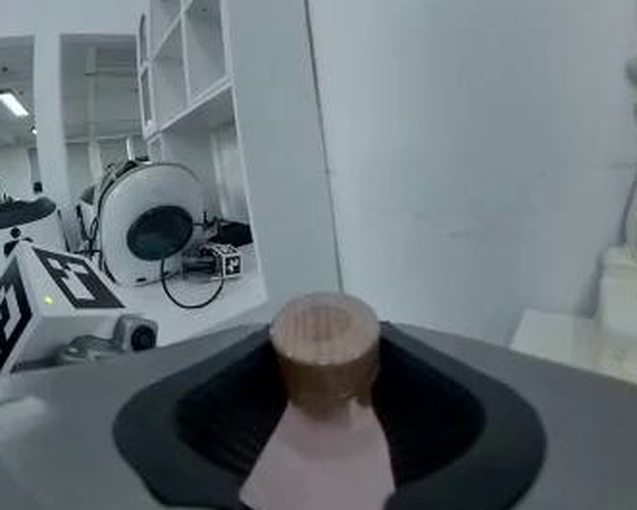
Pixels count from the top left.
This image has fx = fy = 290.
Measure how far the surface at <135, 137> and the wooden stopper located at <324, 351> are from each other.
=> Approx. 172.0 inches
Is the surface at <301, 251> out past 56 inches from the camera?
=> No
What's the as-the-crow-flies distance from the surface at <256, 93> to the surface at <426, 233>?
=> Approx. 18.9 inches
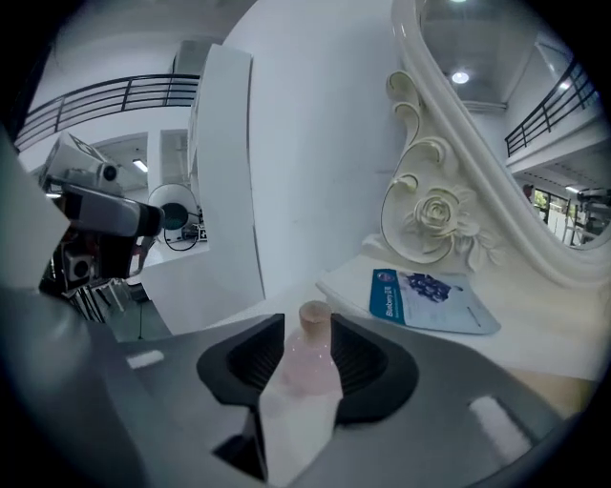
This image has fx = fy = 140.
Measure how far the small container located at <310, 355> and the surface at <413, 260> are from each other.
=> Approx. 8.2 inches
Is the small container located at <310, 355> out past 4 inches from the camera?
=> Yes
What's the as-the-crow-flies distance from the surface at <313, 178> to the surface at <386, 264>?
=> Approx. 11.4 inches
